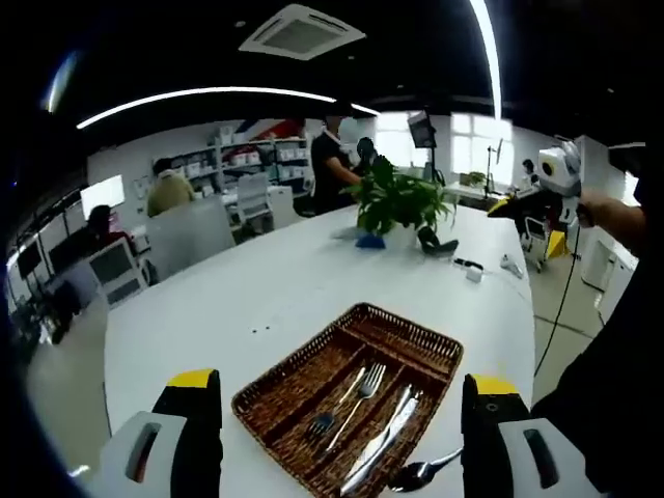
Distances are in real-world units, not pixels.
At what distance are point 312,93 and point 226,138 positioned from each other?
6.613 feet

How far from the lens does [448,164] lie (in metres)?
4.33

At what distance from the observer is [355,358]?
36.7cm

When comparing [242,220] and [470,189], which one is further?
[470,189]

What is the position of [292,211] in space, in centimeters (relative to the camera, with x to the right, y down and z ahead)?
(-74.6, -82.6, 294.9)

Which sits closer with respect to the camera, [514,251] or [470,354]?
[470,354]

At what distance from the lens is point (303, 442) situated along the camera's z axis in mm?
251

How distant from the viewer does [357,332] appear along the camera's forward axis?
0.47 meters

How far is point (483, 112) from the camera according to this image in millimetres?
3144

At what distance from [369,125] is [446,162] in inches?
93.56

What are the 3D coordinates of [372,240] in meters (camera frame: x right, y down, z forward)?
(0.111, -0.118, 0.863)

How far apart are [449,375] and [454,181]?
5.28 meters

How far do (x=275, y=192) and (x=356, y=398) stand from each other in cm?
288.6

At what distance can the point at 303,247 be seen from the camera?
0.90 metres

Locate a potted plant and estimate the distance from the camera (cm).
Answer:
(400, 202), 66.4 cm

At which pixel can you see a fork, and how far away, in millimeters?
[363,392], 330 millimeters

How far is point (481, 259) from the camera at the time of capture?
0.76m

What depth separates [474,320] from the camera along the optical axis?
47.7cm

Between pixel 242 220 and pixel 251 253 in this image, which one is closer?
pixel 251 253

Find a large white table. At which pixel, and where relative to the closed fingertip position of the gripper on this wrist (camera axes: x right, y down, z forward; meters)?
(311, 270), offset (-0.109, -0.049, 0.603)
